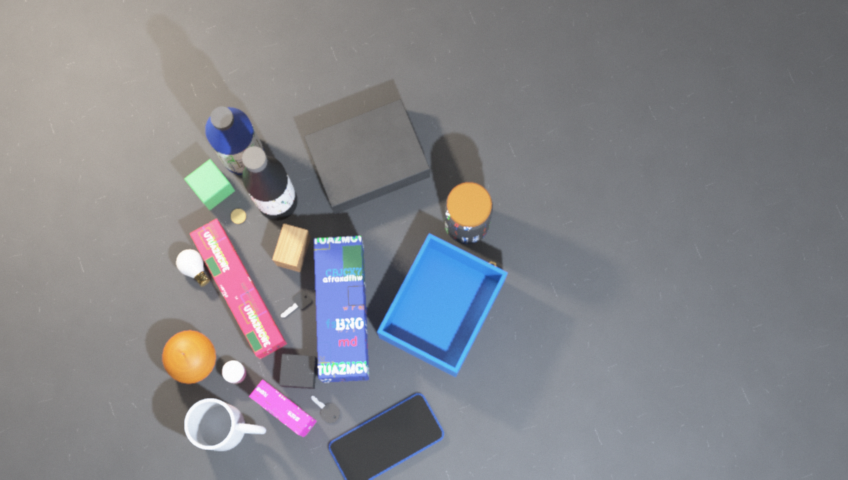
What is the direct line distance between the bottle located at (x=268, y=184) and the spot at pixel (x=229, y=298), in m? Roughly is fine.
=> about 0.2 m
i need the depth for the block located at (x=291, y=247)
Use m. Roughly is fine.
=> about 1.6 m
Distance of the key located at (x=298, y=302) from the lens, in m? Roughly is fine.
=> about 1.7 m
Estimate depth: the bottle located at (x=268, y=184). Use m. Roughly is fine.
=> about 1.5 m
